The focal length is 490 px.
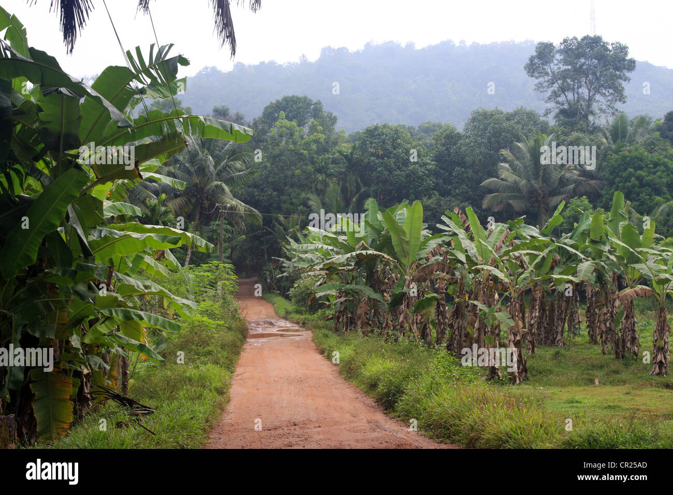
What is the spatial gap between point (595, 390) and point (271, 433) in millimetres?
6425

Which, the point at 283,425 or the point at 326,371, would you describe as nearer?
the point at 283,425

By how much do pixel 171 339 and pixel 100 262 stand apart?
20.5ft

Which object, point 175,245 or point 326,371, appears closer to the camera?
point 175,245

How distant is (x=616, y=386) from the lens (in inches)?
398

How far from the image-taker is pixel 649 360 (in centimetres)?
1191

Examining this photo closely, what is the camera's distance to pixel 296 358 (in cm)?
1320

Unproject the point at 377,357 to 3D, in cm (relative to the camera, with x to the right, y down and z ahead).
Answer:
(88, 235, 1045)

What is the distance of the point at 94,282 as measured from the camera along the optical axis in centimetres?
653

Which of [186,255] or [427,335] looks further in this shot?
[186,255]

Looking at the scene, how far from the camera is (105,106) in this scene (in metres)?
4.55

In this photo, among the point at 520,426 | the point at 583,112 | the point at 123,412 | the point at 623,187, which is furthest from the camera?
the point at 583,112

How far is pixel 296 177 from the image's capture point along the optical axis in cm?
3597

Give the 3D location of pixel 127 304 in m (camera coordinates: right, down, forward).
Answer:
(-2.70, 0.73, 6.27)

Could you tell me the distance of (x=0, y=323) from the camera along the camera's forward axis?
5355 mm

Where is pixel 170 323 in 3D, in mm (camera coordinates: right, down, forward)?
(-2228, 1025, 6535)

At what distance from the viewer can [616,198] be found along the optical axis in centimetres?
1271

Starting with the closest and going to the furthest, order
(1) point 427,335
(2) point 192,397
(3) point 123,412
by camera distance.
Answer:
(3) point 123,412 < (2) point 192,397 < (1) point 427,335

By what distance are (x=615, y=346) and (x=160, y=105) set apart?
123 ft

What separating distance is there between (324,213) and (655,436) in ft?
91.2

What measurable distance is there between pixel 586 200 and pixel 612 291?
12631 millimetres

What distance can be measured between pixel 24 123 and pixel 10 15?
4.32 ft

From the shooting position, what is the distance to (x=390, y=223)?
11508 millimetres
